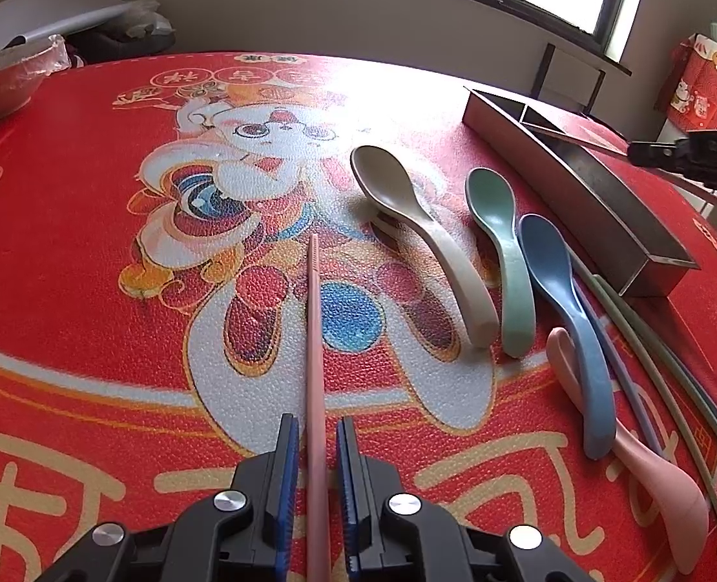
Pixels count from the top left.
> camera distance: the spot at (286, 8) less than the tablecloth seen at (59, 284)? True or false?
False.
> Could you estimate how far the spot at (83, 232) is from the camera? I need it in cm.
~17.5 cm.
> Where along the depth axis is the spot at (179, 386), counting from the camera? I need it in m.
~0.129 m.
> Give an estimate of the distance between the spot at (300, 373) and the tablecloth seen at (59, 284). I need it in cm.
~12.2 cm.
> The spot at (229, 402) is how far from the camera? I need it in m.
~0.130 m.
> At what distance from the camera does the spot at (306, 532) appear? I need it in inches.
~4.1 in.
